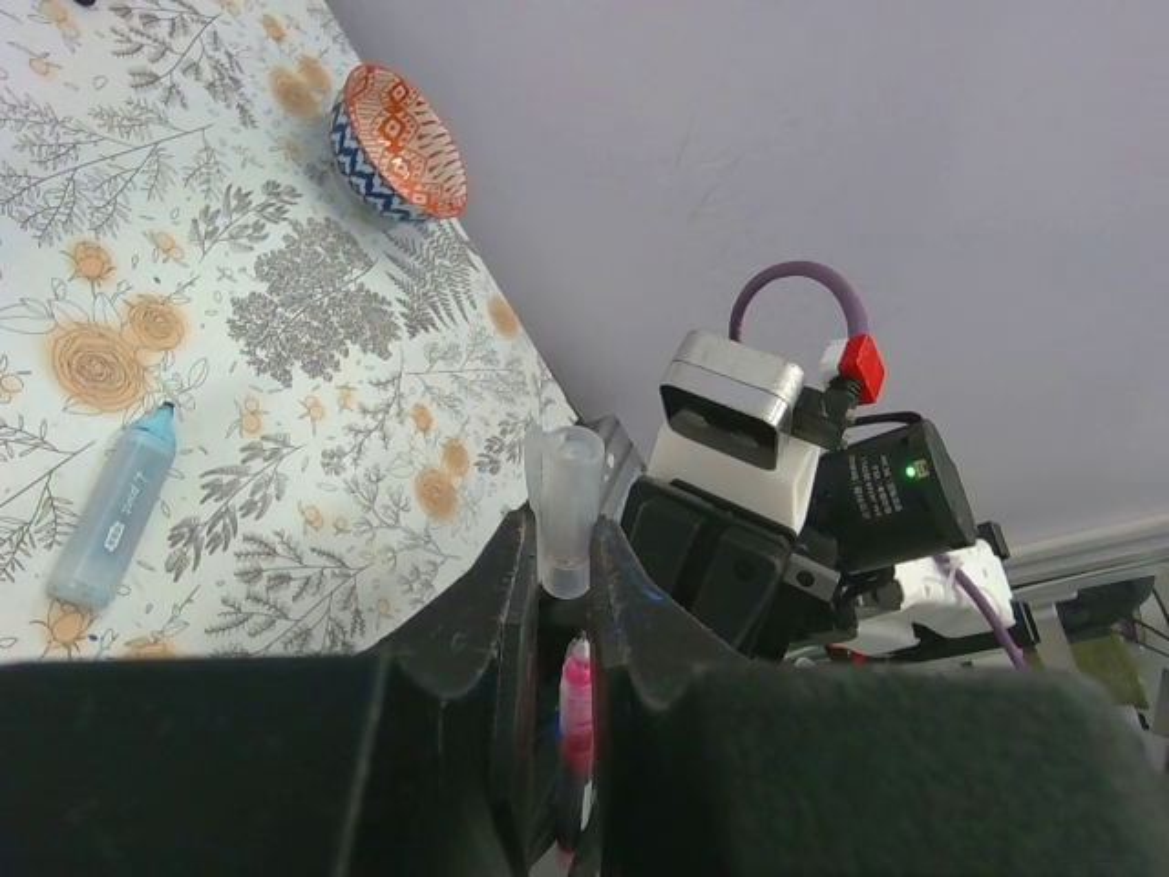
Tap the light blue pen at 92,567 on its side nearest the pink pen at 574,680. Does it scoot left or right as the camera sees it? left
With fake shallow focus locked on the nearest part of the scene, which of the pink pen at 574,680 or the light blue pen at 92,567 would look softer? the light blue pen
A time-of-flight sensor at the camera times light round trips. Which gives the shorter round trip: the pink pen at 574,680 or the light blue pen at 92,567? the pink pen
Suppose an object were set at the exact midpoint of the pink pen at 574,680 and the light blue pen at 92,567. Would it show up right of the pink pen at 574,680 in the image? no
